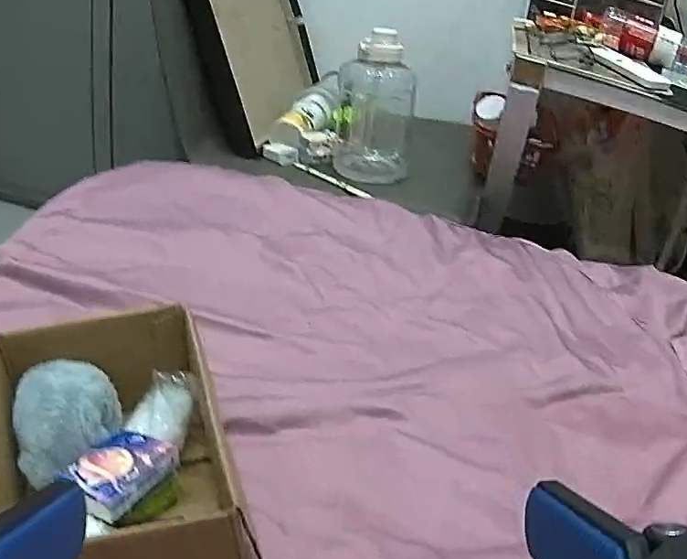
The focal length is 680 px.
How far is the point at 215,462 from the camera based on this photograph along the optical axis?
42.5cm

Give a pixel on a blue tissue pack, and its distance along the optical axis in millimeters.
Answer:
(124, 465), 397 millimeters

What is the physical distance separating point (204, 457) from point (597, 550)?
0.40 metres

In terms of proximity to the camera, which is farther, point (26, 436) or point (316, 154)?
point (316, 154)

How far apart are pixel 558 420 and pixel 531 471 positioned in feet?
0.24

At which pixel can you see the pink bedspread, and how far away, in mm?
(407, 355), 613 mm

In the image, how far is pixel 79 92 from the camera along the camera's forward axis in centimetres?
148.7

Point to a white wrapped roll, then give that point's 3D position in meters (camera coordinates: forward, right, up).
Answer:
[163, 413], at (0.448, -0.123, -0.091)

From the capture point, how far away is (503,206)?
103.1 centimetres

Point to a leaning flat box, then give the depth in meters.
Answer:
(238, 16), 1.062 meters

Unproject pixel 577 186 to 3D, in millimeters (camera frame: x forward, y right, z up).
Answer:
(1090, 393, 160)

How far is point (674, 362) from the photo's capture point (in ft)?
2.12

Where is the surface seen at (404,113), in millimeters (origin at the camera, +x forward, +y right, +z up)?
(947, 87, 235)

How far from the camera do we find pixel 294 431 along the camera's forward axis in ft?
1.67

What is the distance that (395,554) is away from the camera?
41.0 cm

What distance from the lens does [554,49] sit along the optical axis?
77.4 centimetres

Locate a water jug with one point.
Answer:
[375,108]

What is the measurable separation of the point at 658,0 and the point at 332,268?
69.2cm

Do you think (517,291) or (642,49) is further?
(642,49)

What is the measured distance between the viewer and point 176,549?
1.085 ft

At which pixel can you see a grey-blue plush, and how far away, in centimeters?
(65, 410), 40.8 centimeters

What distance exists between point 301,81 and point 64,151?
71.5 centimetres

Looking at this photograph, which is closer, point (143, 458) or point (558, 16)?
point (143, 458)
